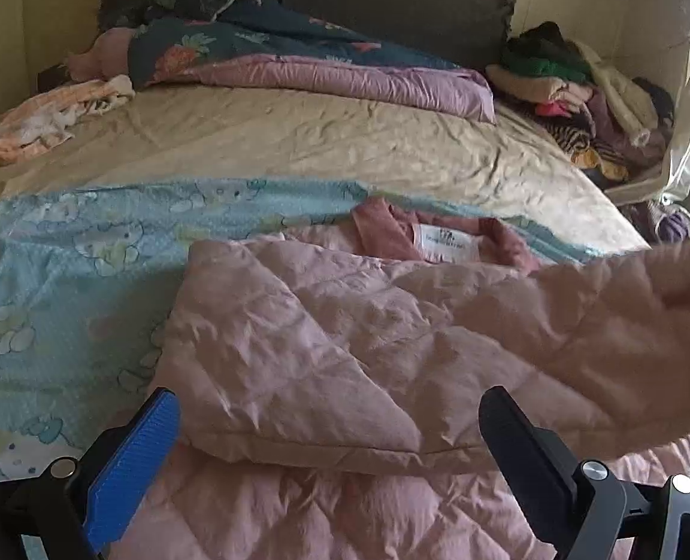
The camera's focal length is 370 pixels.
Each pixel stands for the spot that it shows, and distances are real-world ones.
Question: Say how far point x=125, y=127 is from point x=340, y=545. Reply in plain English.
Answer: Measured point to point, point x=125, y=127 and point x=340, y=545 are 0.856 m apart.

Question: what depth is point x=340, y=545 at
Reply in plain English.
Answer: The camera depth at point x=340, y=545 is 0.170 m.

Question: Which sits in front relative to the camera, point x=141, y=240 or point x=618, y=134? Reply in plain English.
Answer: Out of point x=141, y=240 and point x=618, y=134, closest to the camera is point x=141, y=240.

